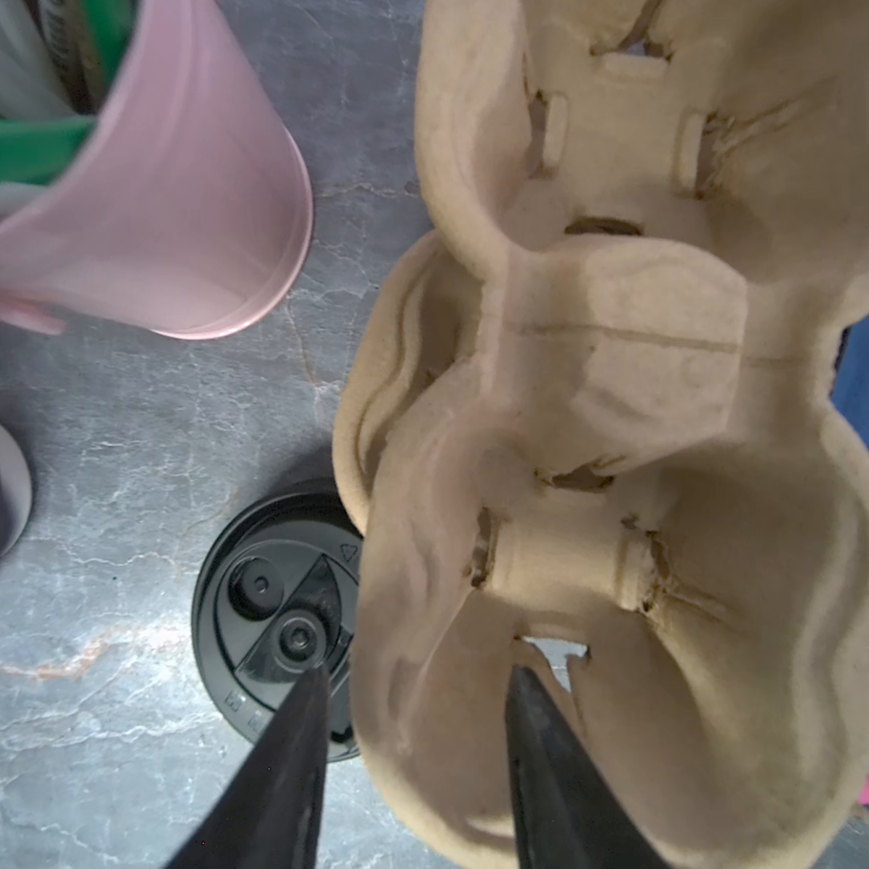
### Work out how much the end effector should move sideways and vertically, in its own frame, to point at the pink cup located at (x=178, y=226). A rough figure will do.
5 centimeters to the left / 8 centimeters up.

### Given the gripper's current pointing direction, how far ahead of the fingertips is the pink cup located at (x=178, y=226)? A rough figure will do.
5 centimeters.

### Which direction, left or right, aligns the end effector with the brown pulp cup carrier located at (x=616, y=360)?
Right.

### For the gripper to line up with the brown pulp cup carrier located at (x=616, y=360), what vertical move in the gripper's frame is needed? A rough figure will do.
6 centimeters up.

